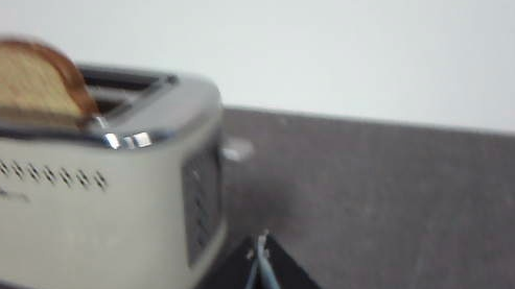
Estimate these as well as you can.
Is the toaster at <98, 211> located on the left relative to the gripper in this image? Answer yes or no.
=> yes
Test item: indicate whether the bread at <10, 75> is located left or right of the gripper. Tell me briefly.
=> Left!
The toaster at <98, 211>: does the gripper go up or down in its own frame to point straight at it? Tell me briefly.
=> Move the gripper down.
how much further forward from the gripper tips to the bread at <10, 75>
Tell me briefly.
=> That'd be 24.1 cm.
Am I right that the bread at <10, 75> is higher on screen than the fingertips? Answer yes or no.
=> Yes.
